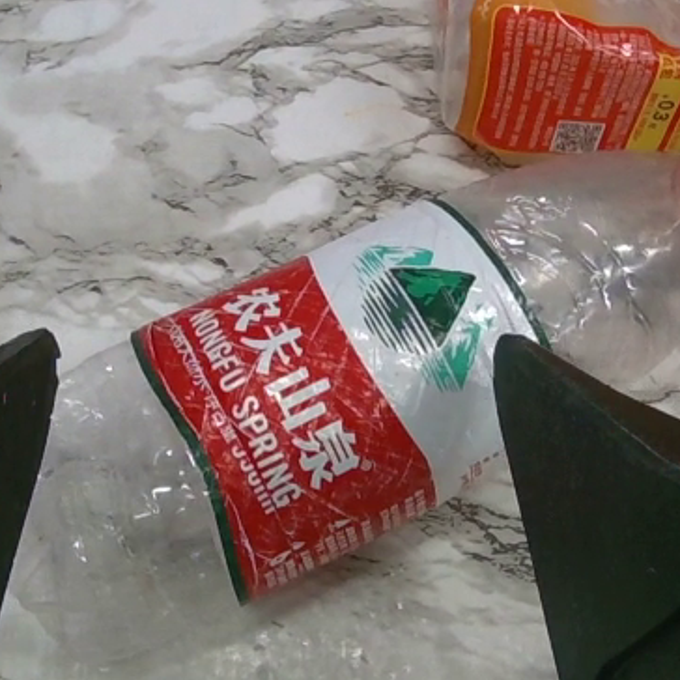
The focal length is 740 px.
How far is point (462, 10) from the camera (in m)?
0.219
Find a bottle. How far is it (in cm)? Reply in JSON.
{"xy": [277, 423], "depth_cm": 15.2}
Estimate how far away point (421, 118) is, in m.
0.271
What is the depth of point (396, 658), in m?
0.176
